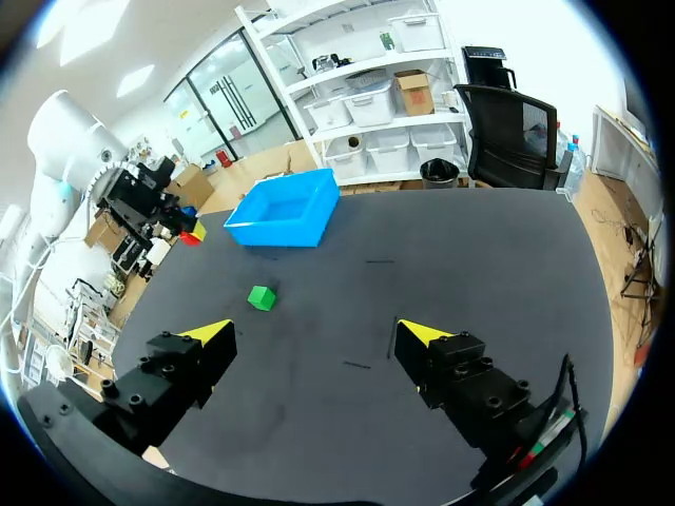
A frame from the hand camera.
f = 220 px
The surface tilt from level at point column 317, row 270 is 0°.
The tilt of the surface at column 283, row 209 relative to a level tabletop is 4°.
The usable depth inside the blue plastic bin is 0.068 m.
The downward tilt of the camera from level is 46°.
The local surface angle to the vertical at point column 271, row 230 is 0°.
